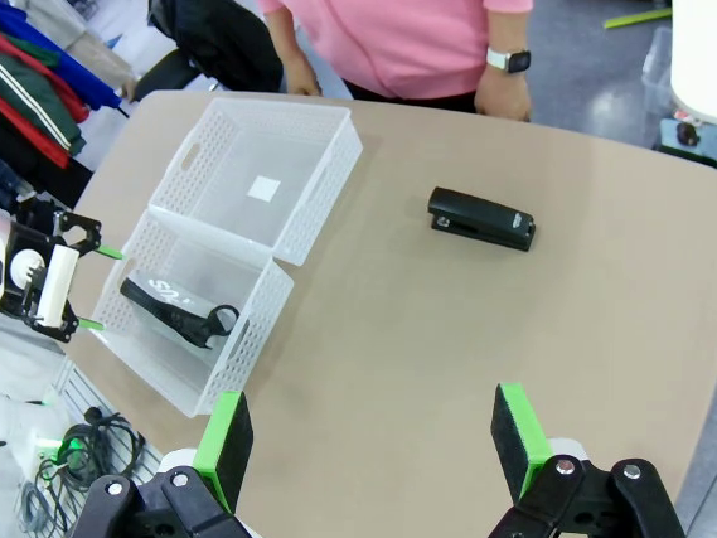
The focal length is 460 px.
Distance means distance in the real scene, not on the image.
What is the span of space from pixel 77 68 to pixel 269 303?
1774mm

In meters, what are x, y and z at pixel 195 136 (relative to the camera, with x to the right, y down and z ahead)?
(-0.267, -0.217, 0.700)

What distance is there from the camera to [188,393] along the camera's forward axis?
0.55 metres

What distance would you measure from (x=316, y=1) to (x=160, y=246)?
44.5 centimetres

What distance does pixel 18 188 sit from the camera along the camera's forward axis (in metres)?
1.53

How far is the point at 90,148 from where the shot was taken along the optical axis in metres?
2.83

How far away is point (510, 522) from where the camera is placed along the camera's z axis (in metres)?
0.08

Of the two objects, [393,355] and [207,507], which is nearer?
[207,507]

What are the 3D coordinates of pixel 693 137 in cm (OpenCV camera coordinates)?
(80.7, -31.7, 86.1)

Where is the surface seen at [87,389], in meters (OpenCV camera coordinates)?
(-0.610, 0.272, 0.881)

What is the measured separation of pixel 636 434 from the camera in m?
0.36

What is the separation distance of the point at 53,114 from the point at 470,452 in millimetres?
1934

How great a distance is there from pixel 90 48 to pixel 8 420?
7.555ft

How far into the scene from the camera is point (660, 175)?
439 mm

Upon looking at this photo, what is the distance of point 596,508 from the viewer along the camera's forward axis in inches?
3.27

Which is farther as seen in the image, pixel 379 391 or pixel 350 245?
pixel 350 245

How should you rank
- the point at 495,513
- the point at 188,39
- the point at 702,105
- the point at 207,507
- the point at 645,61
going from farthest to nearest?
the point at 188,39, the point at 645,61, the point at 702,105, the point at 495,513, the point at 207,507

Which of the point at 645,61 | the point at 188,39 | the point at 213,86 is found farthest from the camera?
the point at 213,86

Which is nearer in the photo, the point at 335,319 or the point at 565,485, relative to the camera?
the point at 565,485

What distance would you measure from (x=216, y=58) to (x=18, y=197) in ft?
3.57

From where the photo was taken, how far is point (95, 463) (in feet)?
2.51

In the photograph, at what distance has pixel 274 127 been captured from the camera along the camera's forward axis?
0.69 m

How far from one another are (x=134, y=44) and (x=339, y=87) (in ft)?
7.52
